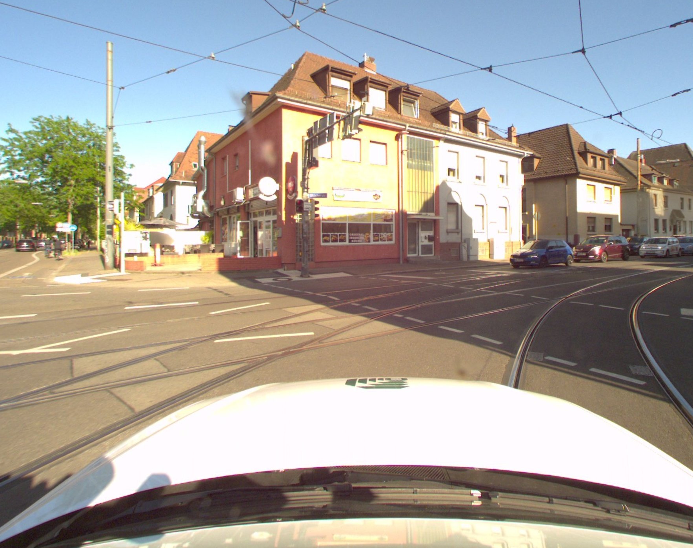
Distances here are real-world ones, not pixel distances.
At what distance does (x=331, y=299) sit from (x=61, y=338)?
510 centimetres

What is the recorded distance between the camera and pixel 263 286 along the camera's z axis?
1351cm

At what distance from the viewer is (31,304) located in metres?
10.2

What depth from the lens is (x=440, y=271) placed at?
57.9 ft

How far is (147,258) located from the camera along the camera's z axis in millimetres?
19526

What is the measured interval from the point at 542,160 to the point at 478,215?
15.9m

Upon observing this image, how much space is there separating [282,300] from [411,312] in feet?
11.2

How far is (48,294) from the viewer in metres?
12.3

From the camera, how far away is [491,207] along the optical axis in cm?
2486

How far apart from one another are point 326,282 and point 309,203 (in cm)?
531

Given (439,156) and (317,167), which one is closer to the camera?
(317,167)

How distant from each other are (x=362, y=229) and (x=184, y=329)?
18.1 m

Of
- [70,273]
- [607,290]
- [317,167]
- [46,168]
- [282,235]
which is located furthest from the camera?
[46,168]

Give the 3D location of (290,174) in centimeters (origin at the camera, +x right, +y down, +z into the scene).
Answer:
(-247, -443, 1702)

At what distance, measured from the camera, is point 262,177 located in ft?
62.2

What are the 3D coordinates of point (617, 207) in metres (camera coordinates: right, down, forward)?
(26.88, -6.43, 35.41)

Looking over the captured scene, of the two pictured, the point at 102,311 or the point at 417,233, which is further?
the point at 417,233

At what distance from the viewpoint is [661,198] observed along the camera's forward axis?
41.6m

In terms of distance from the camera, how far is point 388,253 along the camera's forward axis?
2029 centimetres

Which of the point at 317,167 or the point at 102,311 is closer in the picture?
the point at 102,311

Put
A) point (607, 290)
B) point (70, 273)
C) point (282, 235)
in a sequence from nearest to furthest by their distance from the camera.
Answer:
point (607, 290), point (282, 235), point (70, 273)

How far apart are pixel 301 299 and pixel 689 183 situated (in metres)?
74.5

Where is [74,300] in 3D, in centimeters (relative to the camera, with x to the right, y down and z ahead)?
(-715, 64, 1072)
